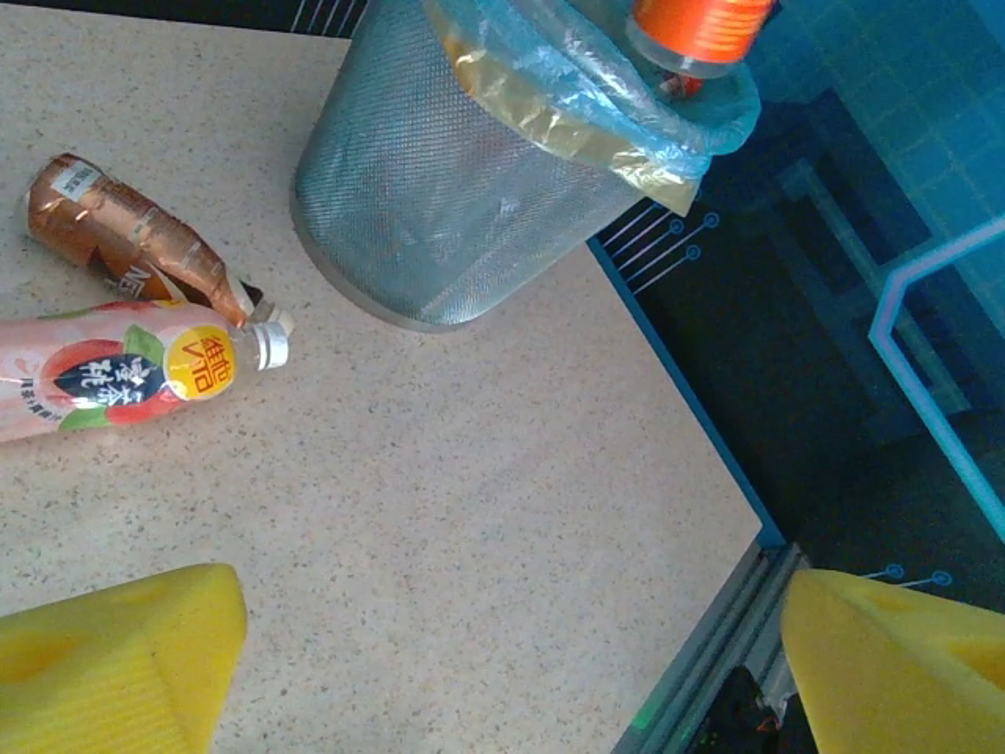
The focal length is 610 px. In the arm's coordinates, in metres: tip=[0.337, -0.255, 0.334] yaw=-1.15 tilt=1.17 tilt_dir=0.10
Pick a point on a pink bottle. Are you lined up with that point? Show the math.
Pink bottle: at (95, 382)
Spot straight below the gripper: (135, 723)
Error right in the image ≈ -0.075 m
Error up in the image ≈ 0.149 m
Image right, in the arm's axes = (cos(yaw), sin(yaw)) = (cos(-1.15), sin(-1.15)) = (0.408, -0.913)
Image up, in the arm's axes = (-sin(yaw), cos(yaw)) = (0.913, 0.408)
Move = error right × image right + error up × image up = -0.075 × (0.408, -0.913) + 0.149 × (0.913, 0.408) = (0.105, 0.129) m
Goal = tip + move = (0.337, -0.255) + (0.105, 0.129) = (0.442, -0.126) m
Distance to move = √(0.105² + 0.129²) = 0.166 m
Lined up (within 0.02 m)? 0.166 ≥ 0.02, so no
